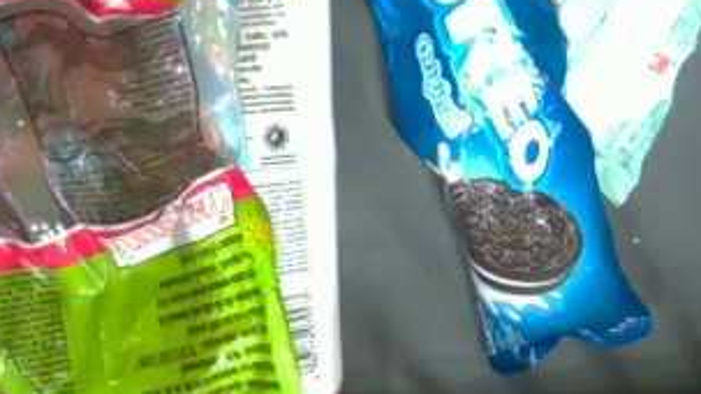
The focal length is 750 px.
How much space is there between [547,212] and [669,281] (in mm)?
89

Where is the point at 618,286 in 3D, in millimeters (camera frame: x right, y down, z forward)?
(90, 30, 250)

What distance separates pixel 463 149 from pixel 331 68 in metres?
0.057

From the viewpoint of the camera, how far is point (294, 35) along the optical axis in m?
0.230

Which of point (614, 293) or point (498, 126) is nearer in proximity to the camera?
point (498, 126)

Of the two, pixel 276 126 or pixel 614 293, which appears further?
pixel 614 293

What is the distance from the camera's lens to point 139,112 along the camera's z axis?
7.43 inches

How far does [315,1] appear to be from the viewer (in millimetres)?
234

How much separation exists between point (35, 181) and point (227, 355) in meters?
0.068

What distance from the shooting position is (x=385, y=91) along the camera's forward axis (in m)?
0.263

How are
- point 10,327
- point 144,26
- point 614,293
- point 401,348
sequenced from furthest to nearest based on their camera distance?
point 401,348 → point 614,293 → point 10,327 → point 144,26

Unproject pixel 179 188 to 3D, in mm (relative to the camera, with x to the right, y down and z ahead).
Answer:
(-44, -2, 195)

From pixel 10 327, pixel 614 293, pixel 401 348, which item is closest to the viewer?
pixel 10 327

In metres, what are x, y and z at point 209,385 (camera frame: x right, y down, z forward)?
(-0.039, 0.051, 0.201)

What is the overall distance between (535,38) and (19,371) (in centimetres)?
17.6

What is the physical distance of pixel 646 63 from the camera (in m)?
0.233

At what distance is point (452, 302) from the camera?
28.0cm

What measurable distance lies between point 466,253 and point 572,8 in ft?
0.270

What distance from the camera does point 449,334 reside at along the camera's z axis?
0.925 feet

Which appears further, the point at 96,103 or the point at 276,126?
the point at 276,126

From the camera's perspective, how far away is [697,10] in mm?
233

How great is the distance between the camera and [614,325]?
25.5cm

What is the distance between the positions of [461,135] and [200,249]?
0.280 feet
